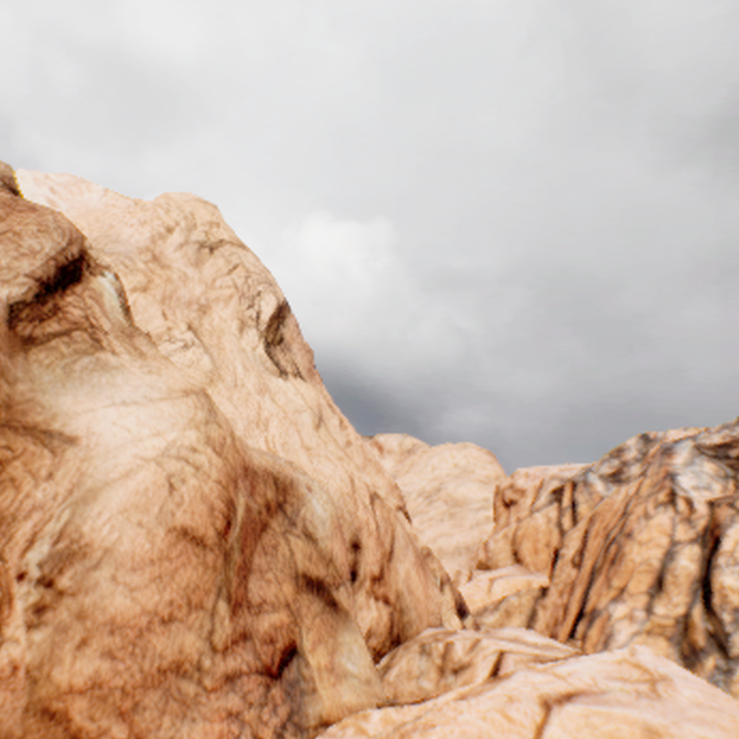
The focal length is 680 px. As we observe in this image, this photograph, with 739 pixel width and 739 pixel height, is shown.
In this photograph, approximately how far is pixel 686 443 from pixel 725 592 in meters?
8.51

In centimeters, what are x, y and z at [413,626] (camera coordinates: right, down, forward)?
(99, 655, 1842)

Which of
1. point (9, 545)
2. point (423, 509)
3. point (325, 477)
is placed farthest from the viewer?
point (423, 509)

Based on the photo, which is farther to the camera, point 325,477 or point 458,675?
point 325,477

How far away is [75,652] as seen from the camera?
9673mm

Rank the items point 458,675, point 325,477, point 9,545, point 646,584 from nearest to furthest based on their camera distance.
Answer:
point 9,545 < point 458,675 < point 325,477 < point 646,584

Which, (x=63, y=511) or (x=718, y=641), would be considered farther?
(x=718, y=641)

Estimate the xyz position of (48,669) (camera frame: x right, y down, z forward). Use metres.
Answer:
(-4.54, 4.18, 9.43)

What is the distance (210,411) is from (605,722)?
7.77m

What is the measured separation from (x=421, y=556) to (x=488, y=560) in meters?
27.6

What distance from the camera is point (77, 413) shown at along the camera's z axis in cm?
1133

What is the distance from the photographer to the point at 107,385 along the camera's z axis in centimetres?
1186

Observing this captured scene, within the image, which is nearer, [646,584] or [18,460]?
[18,460]

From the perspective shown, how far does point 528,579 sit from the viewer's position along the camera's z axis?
41.6 metres

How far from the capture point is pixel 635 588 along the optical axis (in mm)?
24132

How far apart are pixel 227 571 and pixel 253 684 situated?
1.79 meters

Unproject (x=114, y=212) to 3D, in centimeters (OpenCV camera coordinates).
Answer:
(-885, -543, 2232)

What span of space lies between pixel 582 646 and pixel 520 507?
24.7 metres

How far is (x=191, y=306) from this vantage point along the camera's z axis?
797 inches

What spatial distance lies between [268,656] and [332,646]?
242 centimetres

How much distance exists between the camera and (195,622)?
10.7 metres

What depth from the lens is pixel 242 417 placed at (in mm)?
17723

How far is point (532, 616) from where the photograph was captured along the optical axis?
3381 centimetres
